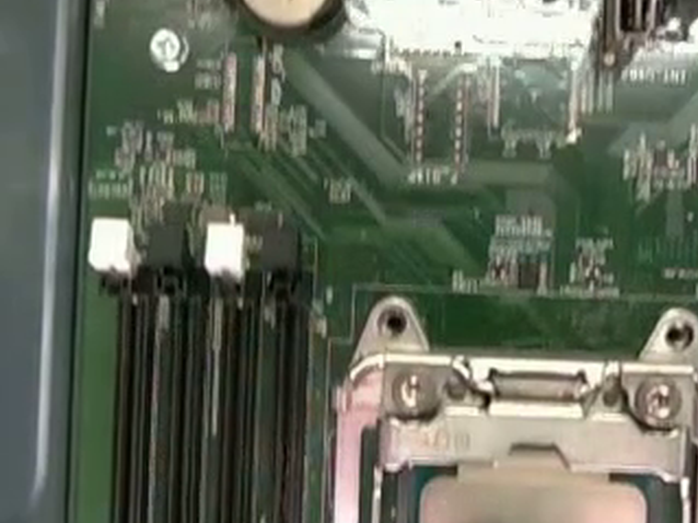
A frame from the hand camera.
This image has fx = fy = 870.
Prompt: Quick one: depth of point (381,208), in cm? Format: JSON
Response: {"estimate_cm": 17.1}

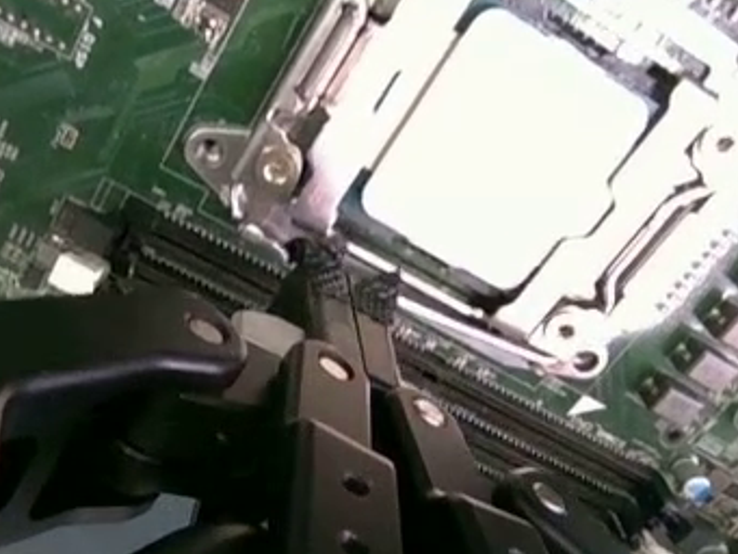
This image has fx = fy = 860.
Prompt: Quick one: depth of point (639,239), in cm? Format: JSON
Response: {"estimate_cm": 17.9}

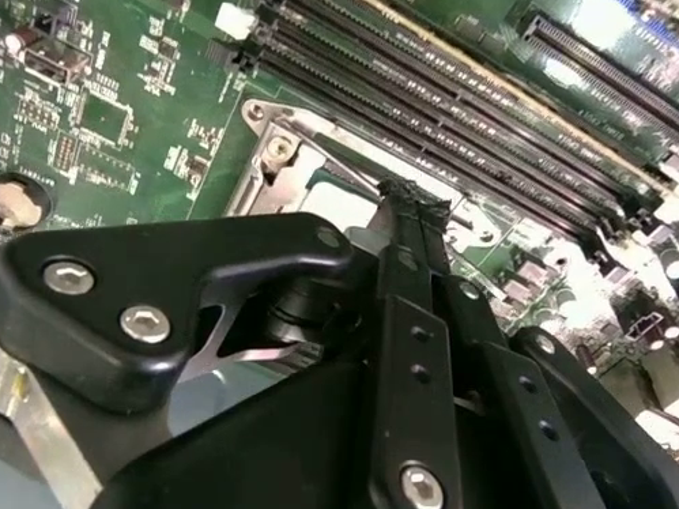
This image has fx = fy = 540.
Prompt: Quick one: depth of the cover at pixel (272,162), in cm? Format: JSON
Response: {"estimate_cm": 18.8}

